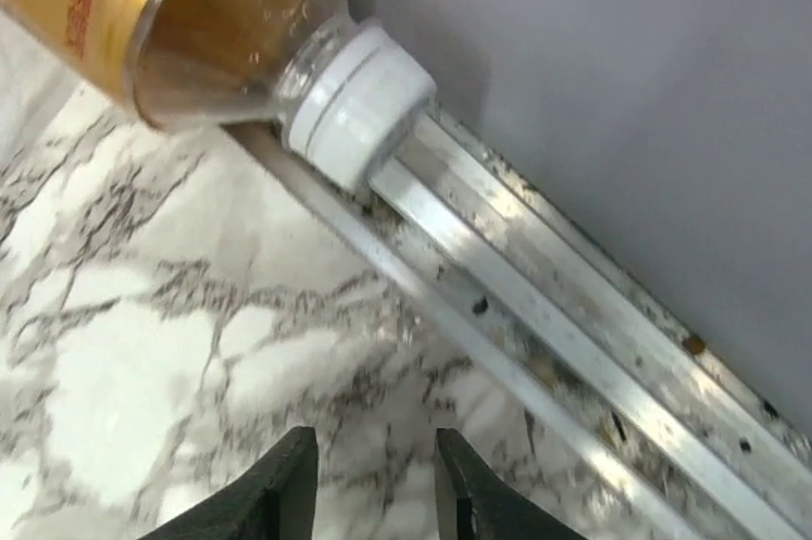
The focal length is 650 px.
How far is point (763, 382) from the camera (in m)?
0.19
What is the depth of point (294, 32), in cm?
12.5
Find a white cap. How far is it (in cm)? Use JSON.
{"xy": [367, 96], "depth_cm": 12.3}
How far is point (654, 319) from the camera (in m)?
0.20
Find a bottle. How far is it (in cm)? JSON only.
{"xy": [197, 61], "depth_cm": 12.7}
